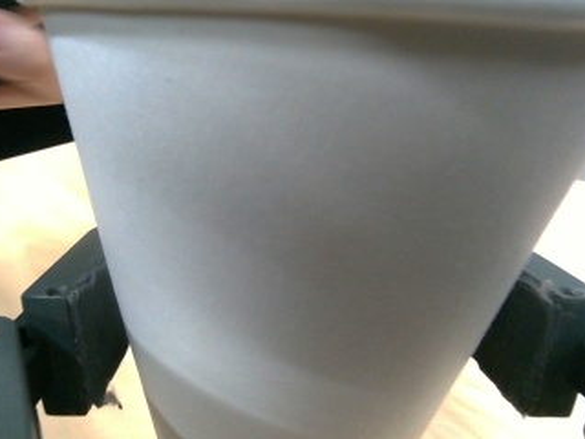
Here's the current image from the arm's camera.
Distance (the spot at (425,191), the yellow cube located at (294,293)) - not in view
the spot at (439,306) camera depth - 5cm
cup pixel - (328,200)
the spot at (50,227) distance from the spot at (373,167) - 34cm
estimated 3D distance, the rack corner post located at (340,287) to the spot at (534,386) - not in this picture
